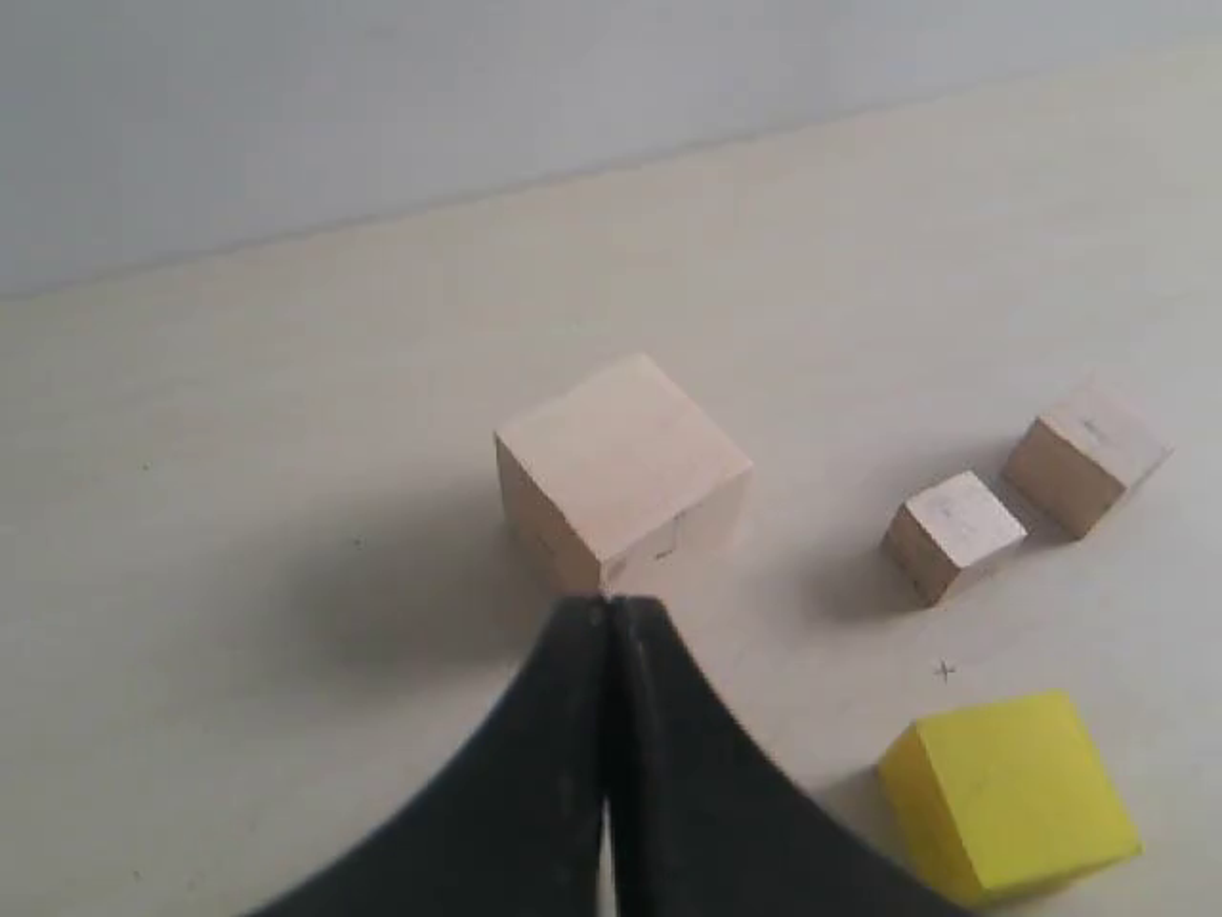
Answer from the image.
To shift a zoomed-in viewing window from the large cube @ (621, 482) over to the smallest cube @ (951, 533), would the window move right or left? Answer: Right
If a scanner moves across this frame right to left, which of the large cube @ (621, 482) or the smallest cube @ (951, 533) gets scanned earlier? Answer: The smallest cube
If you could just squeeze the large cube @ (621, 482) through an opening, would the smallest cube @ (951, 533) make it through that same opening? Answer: Yes
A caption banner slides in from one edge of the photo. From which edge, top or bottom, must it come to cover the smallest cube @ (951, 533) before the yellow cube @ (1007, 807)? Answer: Top
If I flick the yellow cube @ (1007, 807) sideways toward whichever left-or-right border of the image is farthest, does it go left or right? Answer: Left
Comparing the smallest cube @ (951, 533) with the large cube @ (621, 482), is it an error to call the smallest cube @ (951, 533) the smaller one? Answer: No
